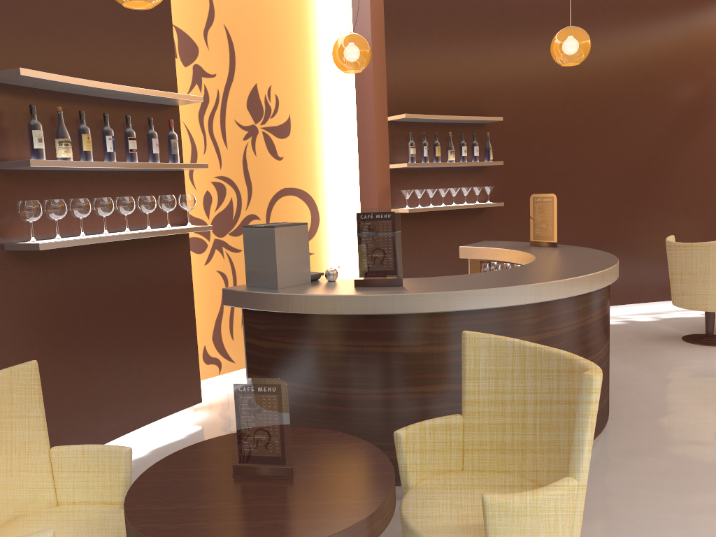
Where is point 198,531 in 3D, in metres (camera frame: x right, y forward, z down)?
(-0.45, 1.75, 0.74)

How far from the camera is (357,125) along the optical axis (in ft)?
23.6

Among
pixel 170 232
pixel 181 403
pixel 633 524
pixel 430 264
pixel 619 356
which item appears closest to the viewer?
pixel 633 524

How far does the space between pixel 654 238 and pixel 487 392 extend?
5822 millimetres

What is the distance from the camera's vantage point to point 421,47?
19.8 ft

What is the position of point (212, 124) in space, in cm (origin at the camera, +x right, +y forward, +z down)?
(-126, 540, -126)

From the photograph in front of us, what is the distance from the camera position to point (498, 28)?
21.3ft

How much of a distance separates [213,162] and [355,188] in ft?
5.77

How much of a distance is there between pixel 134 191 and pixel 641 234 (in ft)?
19.2

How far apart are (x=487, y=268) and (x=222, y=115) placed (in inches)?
104

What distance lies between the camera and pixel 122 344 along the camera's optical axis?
3.98 meters

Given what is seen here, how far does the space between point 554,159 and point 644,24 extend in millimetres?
1893

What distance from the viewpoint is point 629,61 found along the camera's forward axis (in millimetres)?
7075

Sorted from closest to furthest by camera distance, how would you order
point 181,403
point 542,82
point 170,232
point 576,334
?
1. point 576,334
2. point 170,232
3. point 181,403
4. point 542,82

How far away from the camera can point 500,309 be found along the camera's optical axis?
314 cm

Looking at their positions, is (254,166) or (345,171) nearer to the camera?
(254,166)

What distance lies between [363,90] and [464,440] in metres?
5.31

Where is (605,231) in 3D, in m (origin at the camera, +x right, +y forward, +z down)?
(2.90, 7.25, -0.44)

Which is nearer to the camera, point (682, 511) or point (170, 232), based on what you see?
point (682, 511)

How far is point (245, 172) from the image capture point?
18.6 ft

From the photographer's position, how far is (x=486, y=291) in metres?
3.04

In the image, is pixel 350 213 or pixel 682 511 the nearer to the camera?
pixel 682 511

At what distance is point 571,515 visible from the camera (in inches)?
77.0
